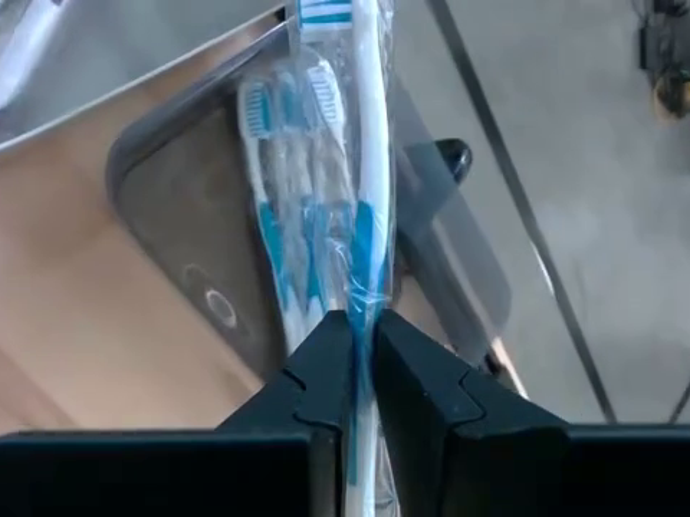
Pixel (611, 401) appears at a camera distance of 2.1 metres.
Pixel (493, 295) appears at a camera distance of 0.3 metres.
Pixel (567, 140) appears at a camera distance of 1.9 metres.
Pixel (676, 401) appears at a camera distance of 2.5 metres.
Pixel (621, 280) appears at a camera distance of 2.2 metres.
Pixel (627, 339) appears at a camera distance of 2.2 metres.
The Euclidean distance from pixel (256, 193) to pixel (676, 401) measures 2.9 metres.
